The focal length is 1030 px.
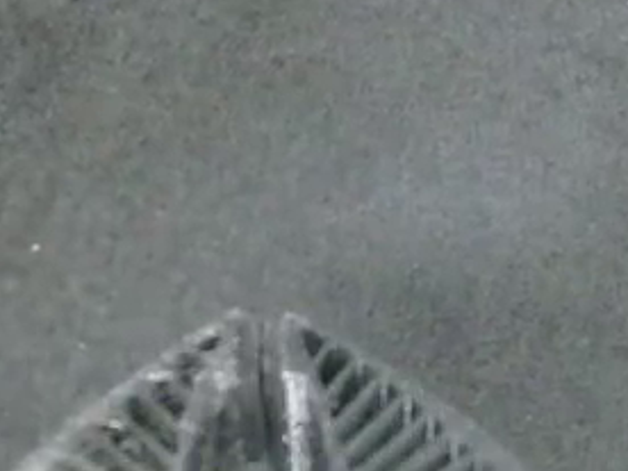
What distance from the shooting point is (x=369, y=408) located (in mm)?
107

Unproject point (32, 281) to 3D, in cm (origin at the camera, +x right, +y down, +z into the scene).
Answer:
(-4.2, 0.7, 15.6)

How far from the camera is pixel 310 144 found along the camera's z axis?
16.5 cm

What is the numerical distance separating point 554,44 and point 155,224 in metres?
0.074

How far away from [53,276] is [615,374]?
91mm

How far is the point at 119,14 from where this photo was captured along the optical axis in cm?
16.3

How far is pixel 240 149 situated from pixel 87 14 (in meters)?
0.032

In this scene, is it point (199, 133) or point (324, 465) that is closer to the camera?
point (324, 465)

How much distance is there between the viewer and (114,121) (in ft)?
0.528

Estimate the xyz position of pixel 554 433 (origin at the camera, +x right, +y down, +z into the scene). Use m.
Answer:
(0.039, 0.032, 0.166)

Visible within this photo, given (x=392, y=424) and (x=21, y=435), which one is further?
(x=21, y=435)

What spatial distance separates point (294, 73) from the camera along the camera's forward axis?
166 mm

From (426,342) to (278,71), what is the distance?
0.050 m

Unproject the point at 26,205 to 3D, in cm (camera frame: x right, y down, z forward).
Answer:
(-4.3, -0.5, 15.8)

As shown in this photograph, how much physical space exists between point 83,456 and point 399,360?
75mm

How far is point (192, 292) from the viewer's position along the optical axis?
0.524 feet

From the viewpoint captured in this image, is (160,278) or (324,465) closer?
(324,465)

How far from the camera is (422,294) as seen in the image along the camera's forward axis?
0.165 m

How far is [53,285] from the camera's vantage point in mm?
157

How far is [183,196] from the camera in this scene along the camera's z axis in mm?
161

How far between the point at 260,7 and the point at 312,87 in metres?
0.015
